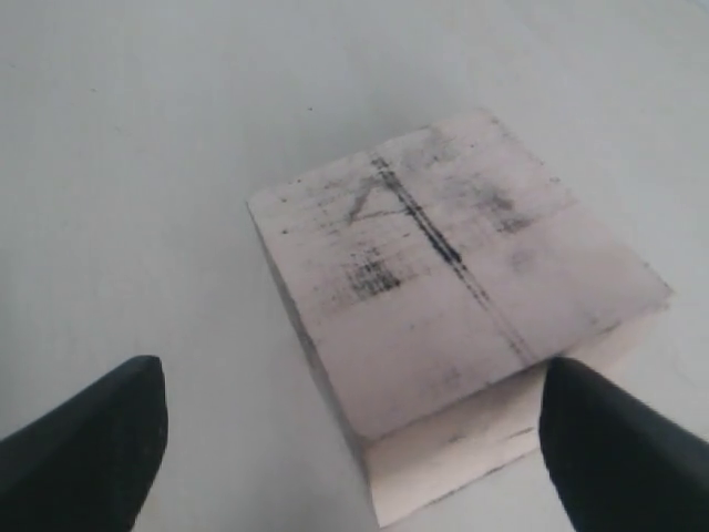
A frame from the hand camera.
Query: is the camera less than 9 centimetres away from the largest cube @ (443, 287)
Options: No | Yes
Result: No
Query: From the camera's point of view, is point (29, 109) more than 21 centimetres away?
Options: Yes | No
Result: Yes
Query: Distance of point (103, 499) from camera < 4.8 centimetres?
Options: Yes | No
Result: No
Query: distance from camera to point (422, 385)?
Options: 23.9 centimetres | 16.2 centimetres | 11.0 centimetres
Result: 11.0 centimetres
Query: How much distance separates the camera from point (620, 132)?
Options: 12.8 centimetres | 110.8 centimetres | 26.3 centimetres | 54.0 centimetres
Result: 26.3 centimetres
